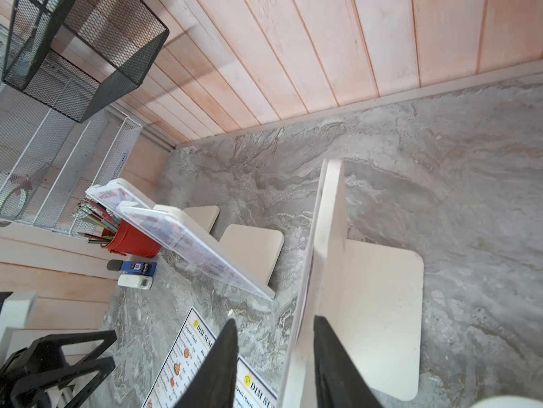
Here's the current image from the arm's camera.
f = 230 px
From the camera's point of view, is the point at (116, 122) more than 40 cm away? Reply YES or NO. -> YES
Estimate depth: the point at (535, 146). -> Roughly 24.5 cm
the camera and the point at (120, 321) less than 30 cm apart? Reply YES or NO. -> NO
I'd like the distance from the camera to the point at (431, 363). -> Roughly 23.7 cm
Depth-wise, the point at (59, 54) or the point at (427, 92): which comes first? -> The point at (427, 92)
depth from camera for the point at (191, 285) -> Roughly 51.1 cm
